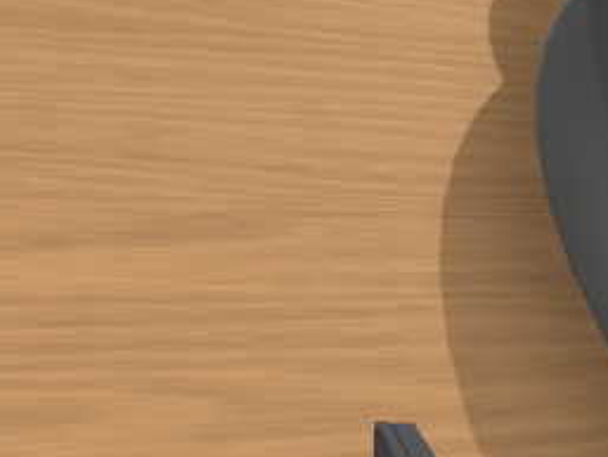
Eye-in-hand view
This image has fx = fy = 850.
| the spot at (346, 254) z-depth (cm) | 24.3 |
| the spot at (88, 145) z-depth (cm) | 22.0 |
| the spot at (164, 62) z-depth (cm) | 24.1 |
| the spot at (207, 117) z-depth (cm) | 24.0 |
